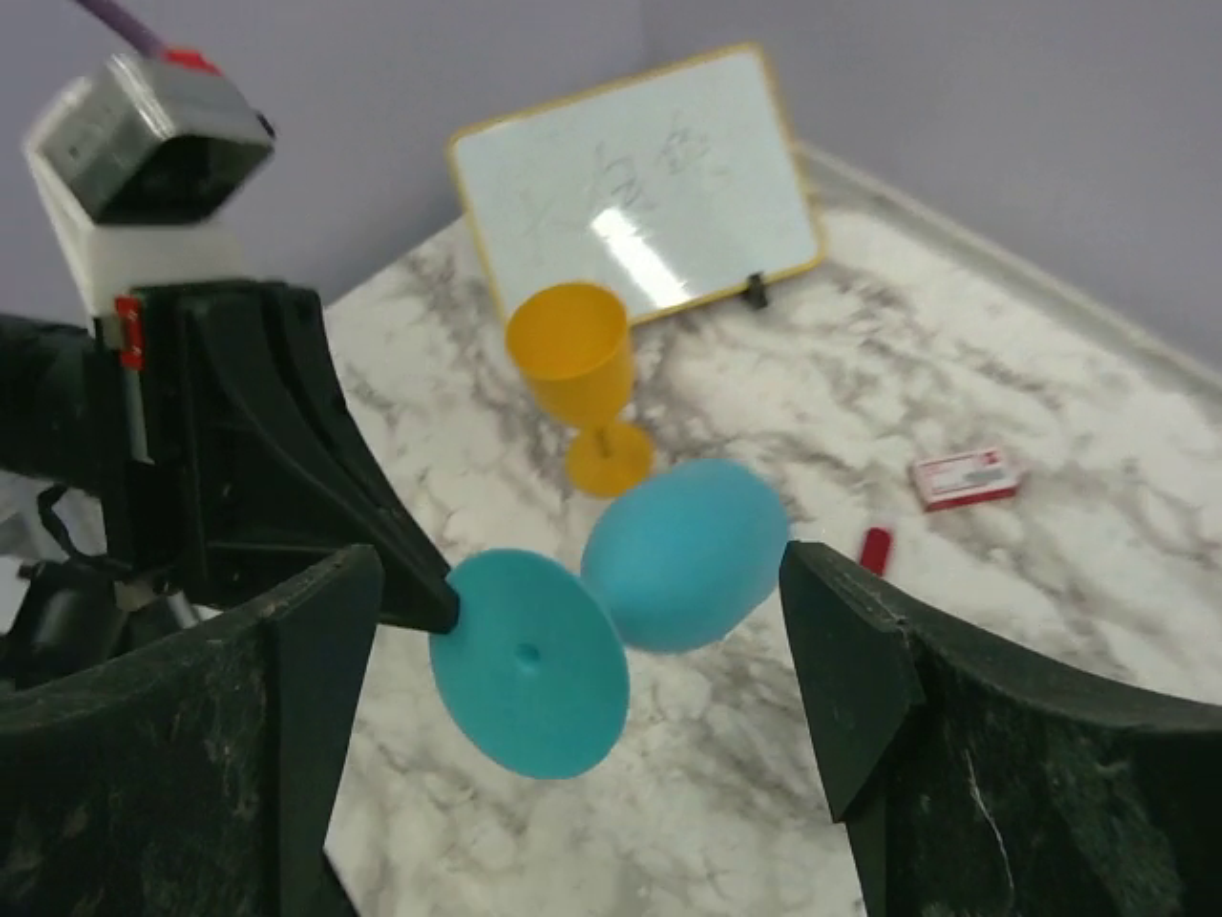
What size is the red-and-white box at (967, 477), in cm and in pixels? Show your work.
Real size ≈ 7.4 cm
Edges: (916, 487), (1016, 469)
Apparent size = sqrt((1016 - 916)^2 + (487 - 469)^2) = 102 px
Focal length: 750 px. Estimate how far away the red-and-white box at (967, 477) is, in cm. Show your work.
Depth = focal length * real size / apparent size = 750 * 7.4 / 102 = 54.4 cm
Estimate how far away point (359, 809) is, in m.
0.521
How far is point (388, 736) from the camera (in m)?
0.543
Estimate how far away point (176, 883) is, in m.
0.078
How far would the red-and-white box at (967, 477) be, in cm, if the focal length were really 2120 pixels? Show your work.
Depth = focal length * real size / apparent size = 2120 * 7.4 / 102 = 153.8 cm
